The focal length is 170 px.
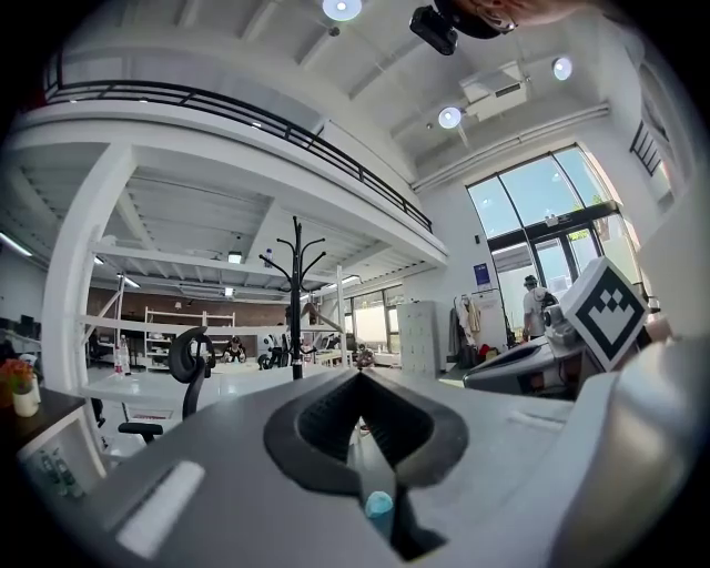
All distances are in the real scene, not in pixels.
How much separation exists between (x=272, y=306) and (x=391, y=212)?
4291 mm

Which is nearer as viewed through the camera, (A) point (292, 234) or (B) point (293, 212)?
(B) point (293, 212)

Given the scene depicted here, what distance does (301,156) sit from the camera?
127.3 centimetres

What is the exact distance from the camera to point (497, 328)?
282.1cm

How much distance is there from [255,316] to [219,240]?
9.235ft

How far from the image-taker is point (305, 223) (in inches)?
87.91

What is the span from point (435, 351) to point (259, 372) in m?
3.530

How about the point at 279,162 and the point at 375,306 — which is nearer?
the point at 279,162

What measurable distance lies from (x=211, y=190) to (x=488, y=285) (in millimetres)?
4812

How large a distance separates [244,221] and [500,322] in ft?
15.997

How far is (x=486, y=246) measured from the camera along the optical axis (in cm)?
310.8

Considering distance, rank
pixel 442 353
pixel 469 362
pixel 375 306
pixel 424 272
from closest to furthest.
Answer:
pixel 469 362 → pixel 442 353 → pixel 424 272 → pixel 375 306

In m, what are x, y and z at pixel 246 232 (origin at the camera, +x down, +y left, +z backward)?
(-0.747, 1.630, -2.180)

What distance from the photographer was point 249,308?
167.50 inches

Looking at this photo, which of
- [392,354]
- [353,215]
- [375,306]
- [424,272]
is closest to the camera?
[353,215]

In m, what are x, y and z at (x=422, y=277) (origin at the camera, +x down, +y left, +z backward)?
(-0.117, -1.667, -4.083)

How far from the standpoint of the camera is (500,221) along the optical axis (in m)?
3.011

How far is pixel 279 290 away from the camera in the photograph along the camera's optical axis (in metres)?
1.650

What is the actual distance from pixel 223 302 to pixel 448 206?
647.1 cm

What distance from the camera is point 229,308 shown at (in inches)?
155.31

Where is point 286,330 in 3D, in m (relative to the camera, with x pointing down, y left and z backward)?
(0.335, 0.489, -1.102)

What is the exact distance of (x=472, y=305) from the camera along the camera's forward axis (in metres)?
3.129

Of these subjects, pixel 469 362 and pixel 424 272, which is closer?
pixel 469 362
